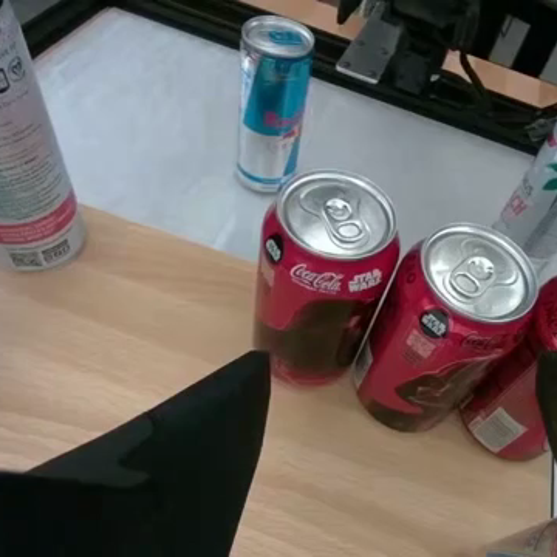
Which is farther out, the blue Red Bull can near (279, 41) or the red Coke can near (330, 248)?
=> the blue Red Bull can
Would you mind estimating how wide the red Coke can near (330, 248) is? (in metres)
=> 0.058m
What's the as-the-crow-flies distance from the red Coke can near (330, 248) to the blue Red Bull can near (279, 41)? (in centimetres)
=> 21.9cm
